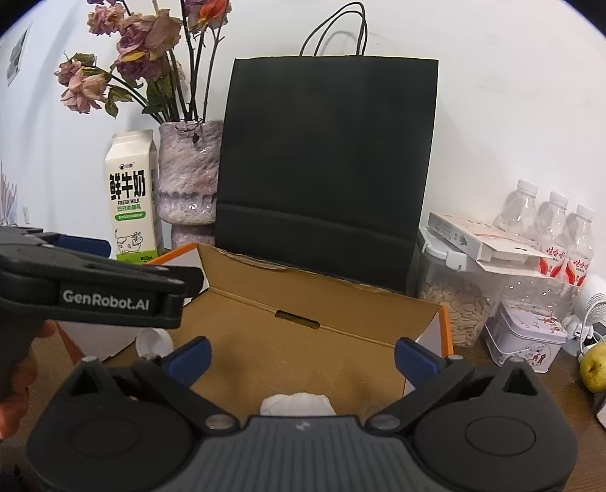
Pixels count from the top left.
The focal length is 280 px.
**Need depth of the point at <370, 105> from the camera. In metres, please. Just the number.**
0.246

**Which one is deeper in the image, the point at <169, 142> or the point at <401, 210>?**
point at <169, 142>

**How far into the scene is the point at <395, 164>, counting from the camera in metres? Just the number.**
0.258

**Distance of the point at <448, 162> from the lens in metres? Just the number.**
0.337

**camera to the point at <324, 104> distance pls
In metres, please. Just the number.**
0.265

**distance from camera to the point at <503, 310> in metres? Just the number.**
0.295

**How far off is the point at <401, 210> from the point at <395, 164> in metres? Just the number.**
0.049

